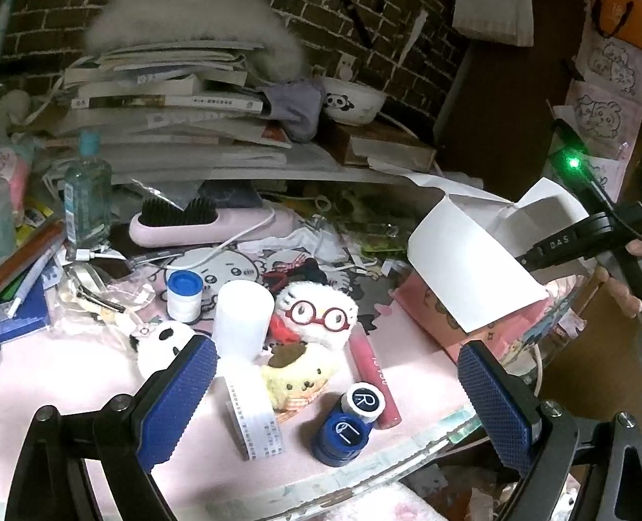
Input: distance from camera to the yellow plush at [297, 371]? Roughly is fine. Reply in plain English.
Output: Somewhere near 198 mm.
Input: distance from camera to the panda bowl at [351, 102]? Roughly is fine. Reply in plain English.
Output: Somewhere near 395 mm.
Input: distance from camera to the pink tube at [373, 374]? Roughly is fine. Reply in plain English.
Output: Somewhere near 233 mm.
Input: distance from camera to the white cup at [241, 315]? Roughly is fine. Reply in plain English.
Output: Somewhere near 192 mm.
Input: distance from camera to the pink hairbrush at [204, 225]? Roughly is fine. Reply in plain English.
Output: Somewhere near 301 mm.
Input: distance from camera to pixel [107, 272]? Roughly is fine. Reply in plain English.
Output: Somewhere near 230 mm.
